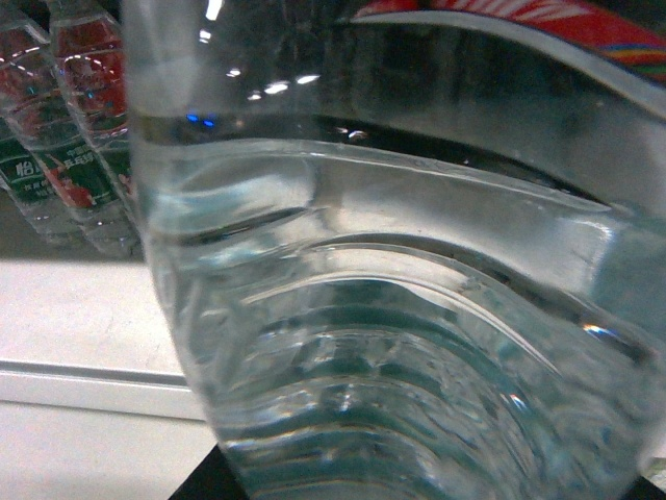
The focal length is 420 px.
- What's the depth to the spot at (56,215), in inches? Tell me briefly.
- Estimated at 14.5in.
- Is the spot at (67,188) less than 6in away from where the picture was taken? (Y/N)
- N
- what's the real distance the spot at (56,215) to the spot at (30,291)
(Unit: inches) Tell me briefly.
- About 2.7in, straight-line.
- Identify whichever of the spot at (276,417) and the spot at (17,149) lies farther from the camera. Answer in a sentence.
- It's the spot at (17,149).
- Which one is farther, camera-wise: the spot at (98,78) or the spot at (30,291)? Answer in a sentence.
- The spot at (30,291), it's more distant.
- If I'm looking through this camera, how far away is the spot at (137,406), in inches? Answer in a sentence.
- It's about 11.7in away.
